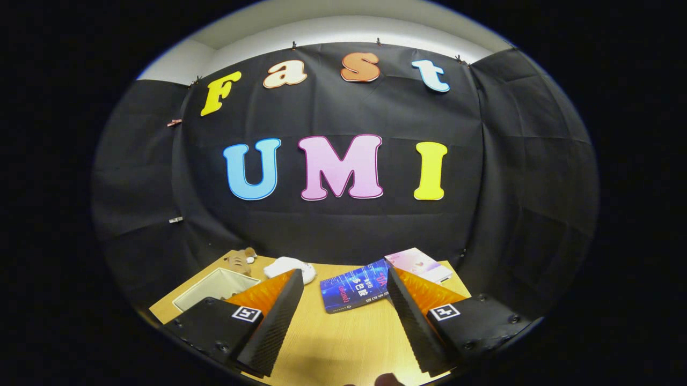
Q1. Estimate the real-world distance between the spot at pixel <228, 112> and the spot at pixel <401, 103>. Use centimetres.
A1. 93 centimetres

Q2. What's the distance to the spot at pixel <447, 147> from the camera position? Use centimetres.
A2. The camera is 74 centimetres from the spot at pixel <447, 147>.

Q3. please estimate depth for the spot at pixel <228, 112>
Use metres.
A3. Its depth is about 0.69 metres.

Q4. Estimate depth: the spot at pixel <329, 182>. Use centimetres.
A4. About 77 centimetres.

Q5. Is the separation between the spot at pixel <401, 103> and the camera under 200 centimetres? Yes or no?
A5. yes

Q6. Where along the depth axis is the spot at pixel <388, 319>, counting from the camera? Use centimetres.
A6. Around 41 centimetres.

